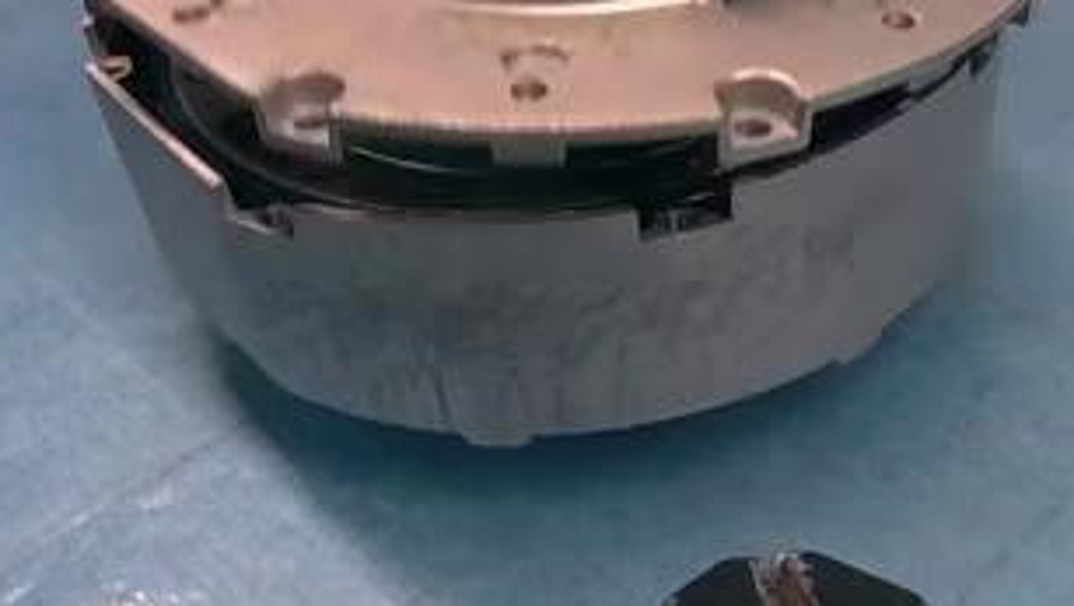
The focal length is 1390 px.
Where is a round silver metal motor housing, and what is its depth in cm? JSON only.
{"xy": [564, 292], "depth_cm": 12.3}
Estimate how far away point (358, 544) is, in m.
0.14
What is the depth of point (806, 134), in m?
0.12
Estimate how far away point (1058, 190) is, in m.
0.17
